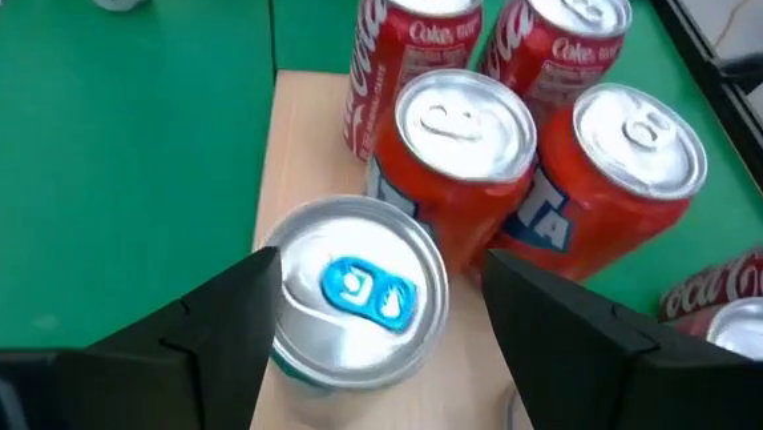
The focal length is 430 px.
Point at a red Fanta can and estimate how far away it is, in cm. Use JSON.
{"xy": [621, 172], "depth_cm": 15.8}
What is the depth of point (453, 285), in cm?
25.7
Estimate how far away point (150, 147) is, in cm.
34.4
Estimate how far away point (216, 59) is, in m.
0.403
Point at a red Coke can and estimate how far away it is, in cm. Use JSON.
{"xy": [416, 35], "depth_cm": 20.3}
